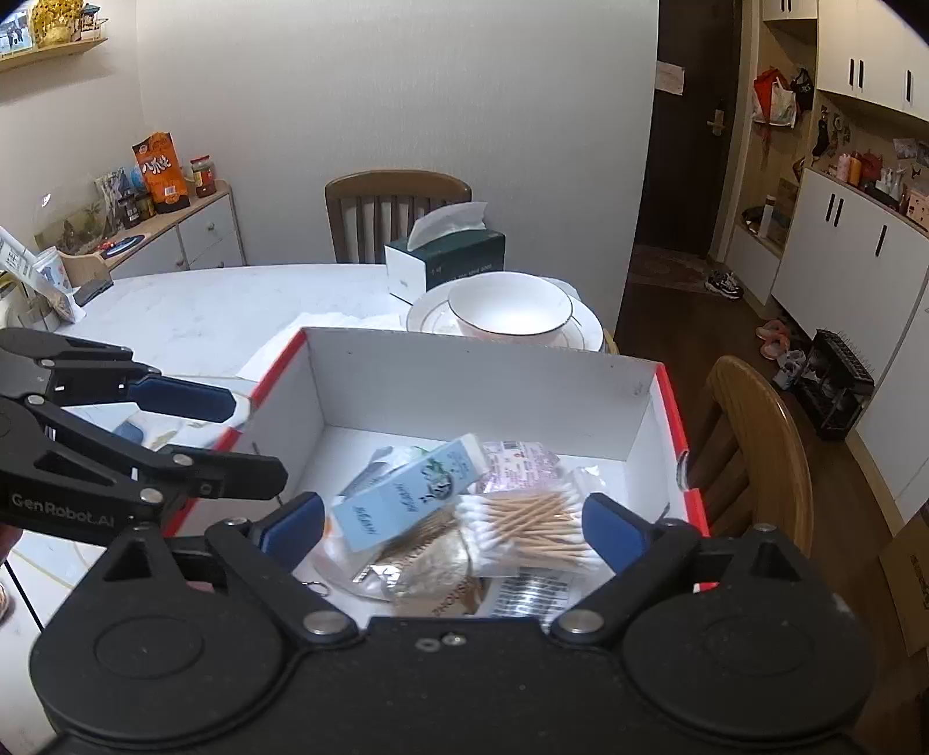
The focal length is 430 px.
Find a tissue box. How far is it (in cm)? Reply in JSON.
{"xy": [465, 252], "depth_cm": 53.7}
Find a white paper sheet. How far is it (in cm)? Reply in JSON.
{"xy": [669, 77], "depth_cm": 188.4}
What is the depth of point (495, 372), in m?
0.321
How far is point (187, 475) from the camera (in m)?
0.118
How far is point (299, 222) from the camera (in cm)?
124.9
